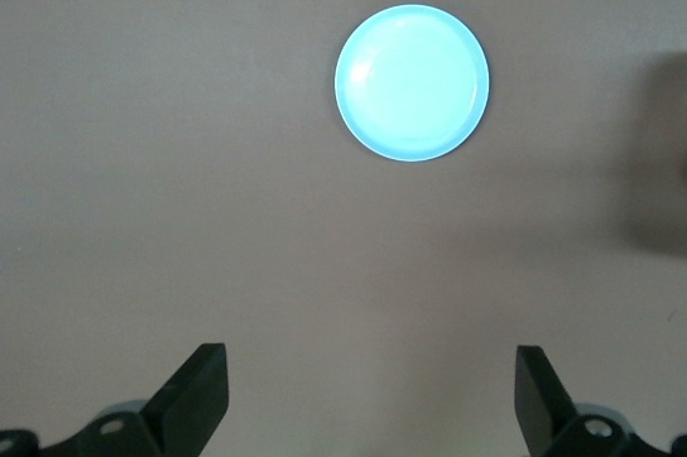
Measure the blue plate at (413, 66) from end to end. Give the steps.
True size ≈ 18.4 cm
Edges: (411, 5), (411, 160)
Size in the image = 160 - 5 = 155 px
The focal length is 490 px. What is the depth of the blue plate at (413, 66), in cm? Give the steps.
Distance from the camera = focal length × true size / size in the image = 490 × 18.4 / 155 = 58.2 cm
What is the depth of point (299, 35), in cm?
59.7
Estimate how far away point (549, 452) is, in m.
0.098
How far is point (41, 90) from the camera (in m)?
0.615
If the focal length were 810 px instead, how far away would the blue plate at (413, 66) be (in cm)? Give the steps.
Distance from the camera = focal length × true size / size in the image = 810 × 18.4 / 155 = 96.2 cm
